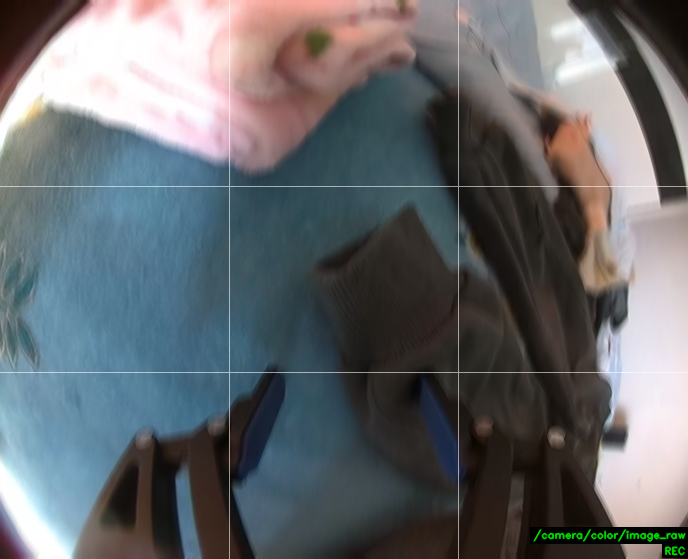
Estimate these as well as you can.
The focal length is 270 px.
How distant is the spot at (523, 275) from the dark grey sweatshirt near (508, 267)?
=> ~0.8 inches
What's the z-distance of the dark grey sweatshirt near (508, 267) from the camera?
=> ~8.0 inches
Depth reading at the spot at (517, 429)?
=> ~8.3 inches
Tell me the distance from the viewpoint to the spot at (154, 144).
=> ~3.9 inches
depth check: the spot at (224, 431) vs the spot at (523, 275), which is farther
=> the spot at (523, 275)
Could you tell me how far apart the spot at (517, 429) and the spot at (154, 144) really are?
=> ~15.2 inches
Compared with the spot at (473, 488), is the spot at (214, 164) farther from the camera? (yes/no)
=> yes
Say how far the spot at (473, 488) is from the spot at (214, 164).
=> ~6.9 inches
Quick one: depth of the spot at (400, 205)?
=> ~6.7 inches
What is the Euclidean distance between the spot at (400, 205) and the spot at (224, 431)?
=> ~6.4 inches
